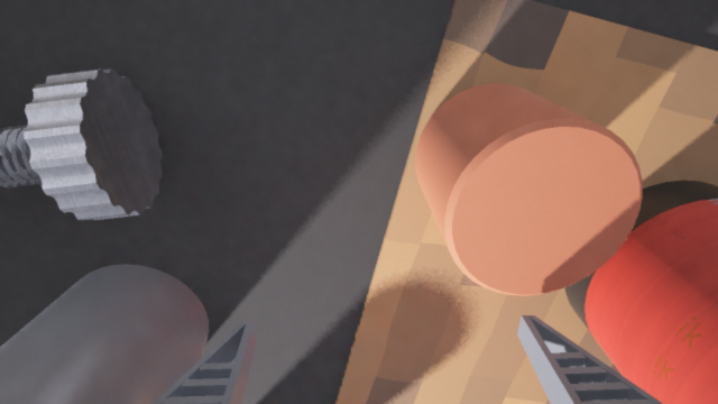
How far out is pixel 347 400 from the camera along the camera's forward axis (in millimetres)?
182

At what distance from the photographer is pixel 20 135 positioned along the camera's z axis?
0.352ft

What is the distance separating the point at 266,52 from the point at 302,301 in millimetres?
90

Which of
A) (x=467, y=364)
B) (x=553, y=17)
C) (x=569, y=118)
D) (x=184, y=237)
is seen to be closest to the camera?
(x=569, y=118)

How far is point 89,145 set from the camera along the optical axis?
0.097m

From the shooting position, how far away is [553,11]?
0.120m

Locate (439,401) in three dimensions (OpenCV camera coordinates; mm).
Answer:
(35, 87, 185)

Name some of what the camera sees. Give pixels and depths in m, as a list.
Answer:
- cylinder [526,189]: 0.094 m

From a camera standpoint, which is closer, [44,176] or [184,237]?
[44,176]

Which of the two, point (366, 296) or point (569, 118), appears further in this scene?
point (366, 296)

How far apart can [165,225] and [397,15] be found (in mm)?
101

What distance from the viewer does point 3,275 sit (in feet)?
0.495

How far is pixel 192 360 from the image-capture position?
0.140 meters

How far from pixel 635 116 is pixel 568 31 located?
3.7cm

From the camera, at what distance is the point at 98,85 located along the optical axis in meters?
0.103

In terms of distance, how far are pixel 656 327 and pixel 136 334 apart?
14.5 centimetres

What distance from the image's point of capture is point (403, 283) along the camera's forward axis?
15.7 centimetres

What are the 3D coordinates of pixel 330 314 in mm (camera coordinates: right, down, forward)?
(-11, 44, 165)
